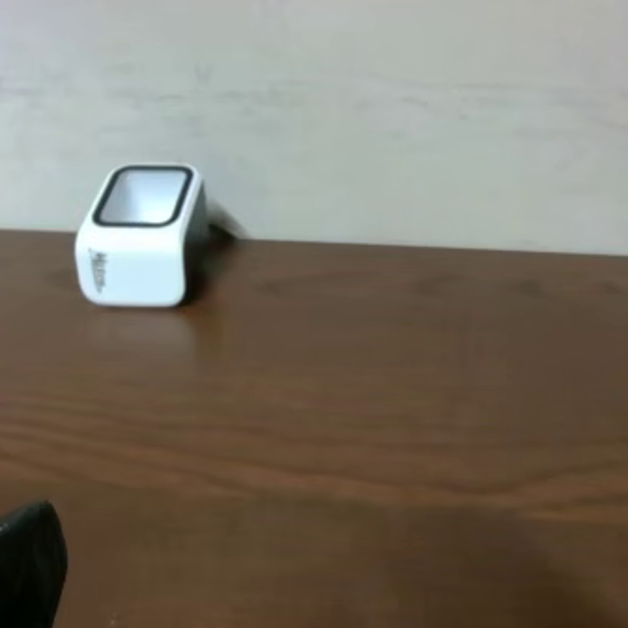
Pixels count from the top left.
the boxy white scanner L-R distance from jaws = 17.4 cm to the left
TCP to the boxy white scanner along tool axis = 38.6 cm
